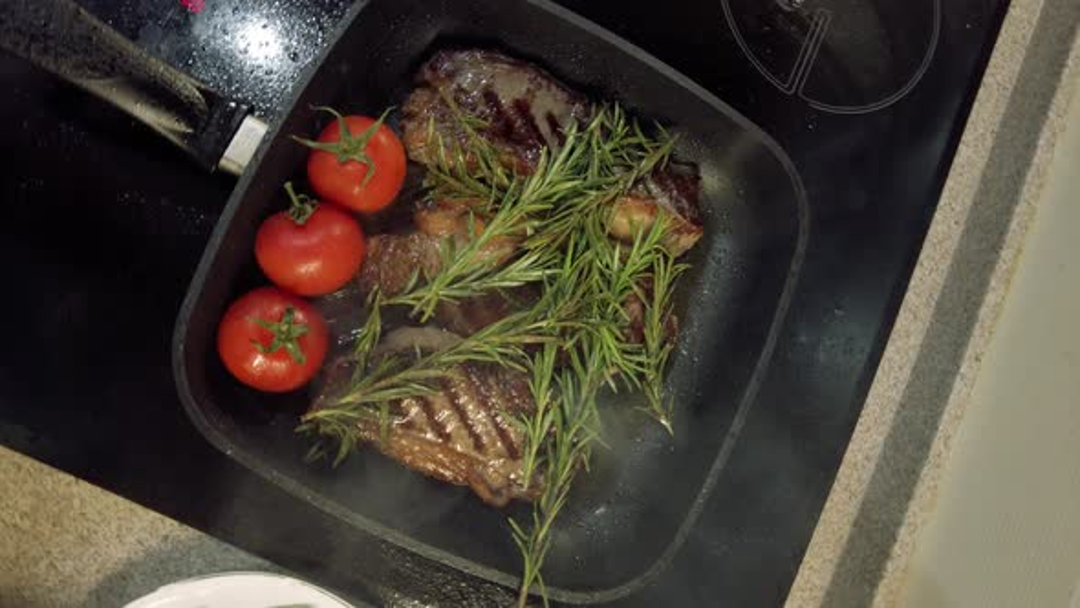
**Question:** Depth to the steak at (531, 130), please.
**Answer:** 65.2 centimetres

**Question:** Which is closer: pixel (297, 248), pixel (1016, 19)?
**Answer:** Pixel (297, 248)

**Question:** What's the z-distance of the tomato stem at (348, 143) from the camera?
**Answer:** 59.4 centimetres

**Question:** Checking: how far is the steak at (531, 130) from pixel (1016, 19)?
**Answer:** 33.6 centimetres

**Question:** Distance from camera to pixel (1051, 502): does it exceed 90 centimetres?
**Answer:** No

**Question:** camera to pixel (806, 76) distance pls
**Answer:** 70.8 centimetres

